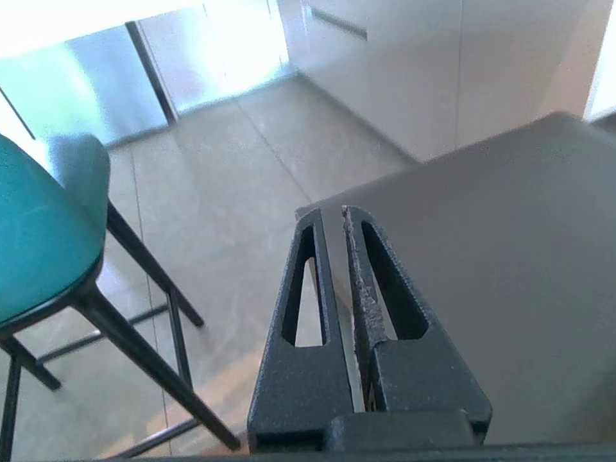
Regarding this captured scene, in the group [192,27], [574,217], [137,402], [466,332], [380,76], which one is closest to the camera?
[466,332]

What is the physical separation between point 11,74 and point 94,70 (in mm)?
334

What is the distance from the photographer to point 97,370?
3.641 feet

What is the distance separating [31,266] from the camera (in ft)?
1.557

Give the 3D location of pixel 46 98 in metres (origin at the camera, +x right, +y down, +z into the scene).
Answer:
(-1.208, -0.613, 1.906)

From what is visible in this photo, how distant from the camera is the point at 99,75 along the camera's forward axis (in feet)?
6.334

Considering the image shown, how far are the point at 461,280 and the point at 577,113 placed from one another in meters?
0.557

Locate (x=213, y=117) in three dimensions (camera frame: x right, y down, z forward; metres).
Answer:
(-0.503, -0.604, 2.215)

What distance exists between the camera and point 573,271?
1.245 ft

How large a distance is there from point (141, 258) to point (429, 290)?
718 millimetres

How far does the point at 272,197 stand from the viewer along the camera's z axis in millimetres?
1559

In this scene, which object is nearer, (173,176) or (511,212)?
(511,212)

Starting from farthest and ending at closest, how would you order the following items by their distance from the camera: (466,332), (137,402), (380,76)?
(380,76) > (137,402) > (466,332)

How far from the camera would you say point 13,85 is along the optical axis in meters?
1.835

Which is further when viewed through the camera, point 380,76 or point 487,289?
point 380,76

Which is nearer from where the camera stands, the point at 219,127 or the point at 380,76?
the point at 380,76

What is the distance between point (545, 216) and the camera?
436 mm

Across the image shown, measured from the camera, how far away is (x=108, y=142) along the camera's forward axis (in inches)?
83.13

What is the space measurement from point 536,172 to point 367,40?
1074 mm

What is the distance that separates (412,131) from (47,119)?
1.699 metres

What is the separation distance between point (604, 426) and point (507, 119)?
791 millimetres

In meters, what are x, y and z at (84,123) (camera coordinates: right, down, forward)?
(-1.091, -0.525, 2.018)

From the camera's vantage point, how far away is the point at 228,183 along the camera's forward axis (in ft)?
5.560
